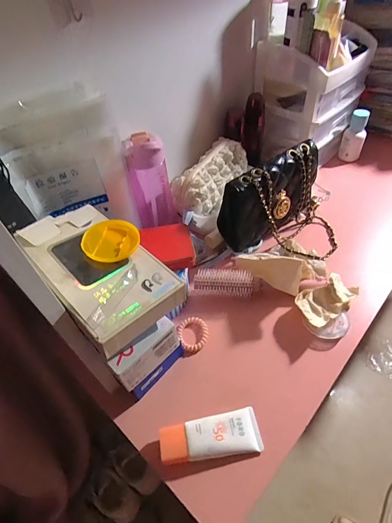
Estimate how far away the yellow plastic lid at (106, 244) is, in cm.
36.8
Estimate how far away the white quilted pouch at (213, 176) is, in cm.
65.1
